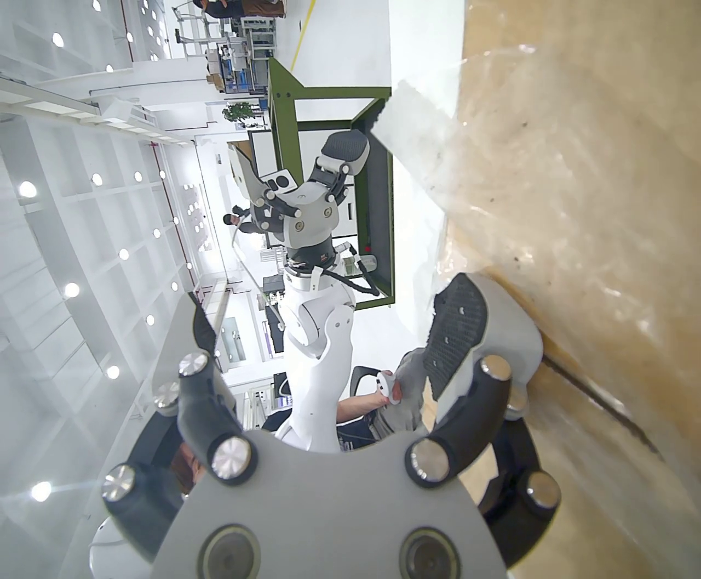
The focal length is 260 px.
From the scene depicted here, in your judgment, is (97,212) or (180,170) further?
(180,170)

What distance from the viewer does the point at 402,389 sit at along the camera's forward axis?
2.550ft

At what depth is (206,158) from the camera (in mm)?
5745

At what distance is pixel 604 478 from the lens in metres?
0.063

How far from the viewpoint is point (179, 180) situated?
596.0 cm

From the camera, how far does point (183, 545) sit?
1.62 inches

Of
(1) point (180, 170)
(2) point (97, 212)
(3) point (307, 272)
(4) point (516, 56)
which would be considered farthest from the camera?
(1) point (180, 170)

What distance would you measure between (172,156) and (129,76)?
5.847 ft

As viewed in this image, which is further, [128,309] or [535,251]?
[128,309]

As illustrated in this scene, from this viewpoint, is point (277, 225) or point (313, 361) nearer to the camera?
point (277, 225)

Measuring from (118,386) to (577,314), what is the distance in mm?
6282

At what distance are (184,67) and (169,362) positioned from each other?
6.166 m

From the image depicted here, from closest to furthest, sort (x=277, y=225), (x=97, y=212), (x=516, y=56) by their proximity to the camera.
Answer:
(x=516, y=56) < (x=277, y=225) < (x=97, y=212)

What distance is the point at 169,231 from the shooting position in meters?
6.233

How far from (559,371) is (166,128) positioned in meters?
7.582

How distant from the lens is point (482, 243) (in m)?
0.087

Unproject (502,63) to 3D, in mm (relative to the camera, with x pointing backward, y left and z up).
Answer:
(-67, -44, 59)

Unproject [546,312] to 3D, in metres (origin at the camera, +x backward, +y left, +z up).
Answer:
(-0.072, -0.059, -0.010)

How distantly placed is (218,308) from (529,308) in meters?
7.015

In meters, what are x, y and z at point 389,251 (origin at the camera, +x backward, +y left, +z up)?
(-0.941, -0.168, 0.091)

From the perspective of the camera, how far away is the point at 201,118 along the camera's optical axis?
5468mm

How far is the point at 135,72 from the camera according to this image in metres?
4.181

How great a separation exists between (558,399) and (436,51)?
14.84 inches
